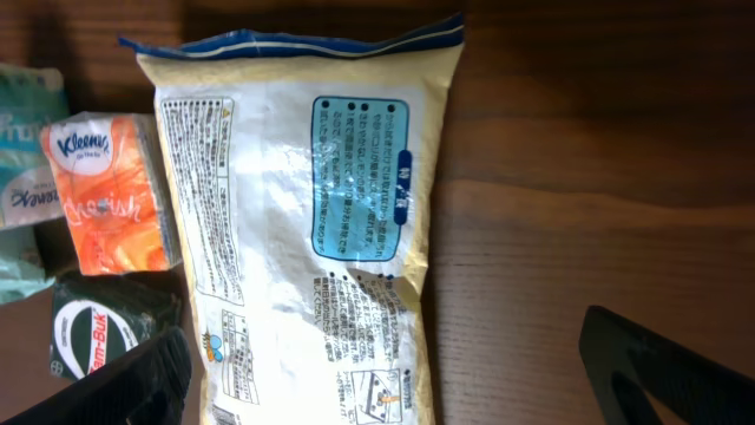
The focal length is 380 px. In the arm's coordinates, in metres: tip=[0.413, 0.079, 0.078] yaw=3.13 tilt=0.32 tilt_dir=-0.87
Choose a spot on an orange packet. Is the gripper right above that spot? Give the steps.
Orange packet: pixel (100, 146)
Going straight down, the gripper lands at: (404, 276)
Offset right in the image ~ -0.139 m
Offset up in the image ~ 0.047 m
Image right, in the arm's axes = (cos(yaw), sin(yaw)) = (cos(3.13), sin(3.13)) = (-1.000, 0.012)
Image up, in the arm's axes = (-sin(yaw), cos(yaw)) = (-0.012, -1.000)
Move = offset right * image right + offset up * image up = -0.139 * (-1.000, 0.012) + 0.047 * (-0.012, -1.000) = (0.138, -0.049) m
Target = tip + move = (0.413, 0.079) + (0.138, -0.049) = (0.551, 0.030) m
Length of the move = sqrt(0.138**2 + (-0.049)**2) = 0.146 m
Lined up (within 0.02 m)? 0.146 >= 0.02, so no
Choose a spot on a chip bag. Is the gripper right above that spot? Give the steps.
Chip bag: pixel (300, 117)
Going straight down, the gripper lands at: (404, 276)
Offset right in the image ~ -0.036 m
Offset up in the image ~ 0.060 m
Image right, in the arm's axes = (cos(yaw), sin(yaw)) = (cos(3.13), sin(3.13)) = (-1.000, 0.012)
Image up, in the arm's axes = (-sin(yaw), cos(yaw)) = (-0.012, -1.000)
Move = offset right * image right + offset up * image up = -0.036 * (-1.000, 0.012) + 0.060 * (-0.012, -1.000) = (0.035, -0.060) m
Target = tip + move = (0.413, 0.079) + (0.035, -0.060) = (0.448, 0.019) m
Length of the move = sqrt(0.035**2 + (-0.060)**2) = 0.069 m
Lined up (within 0.02 m)? 0.069 >= 0.02, so no
